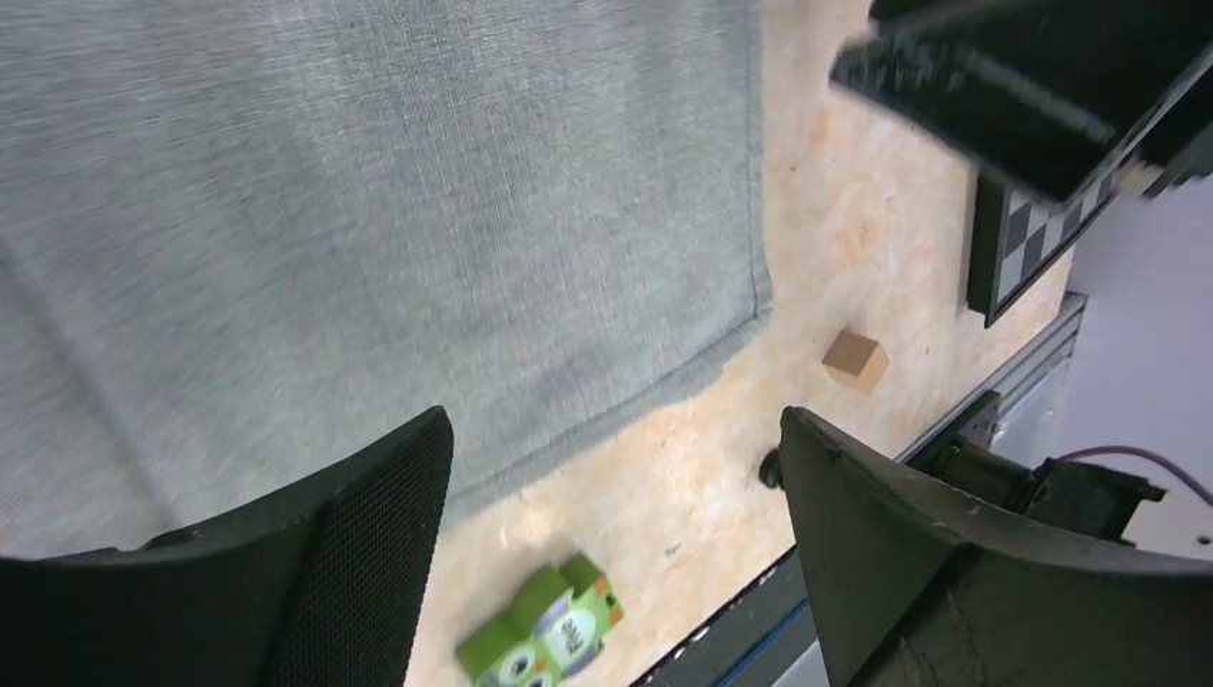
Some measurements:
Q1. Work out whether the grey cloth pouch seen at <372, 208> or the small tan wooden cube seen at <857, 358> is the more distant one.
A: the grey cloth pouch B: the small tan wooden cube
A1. B

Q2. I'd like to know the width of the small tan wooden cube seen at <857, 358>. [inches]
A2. 1.4 inches

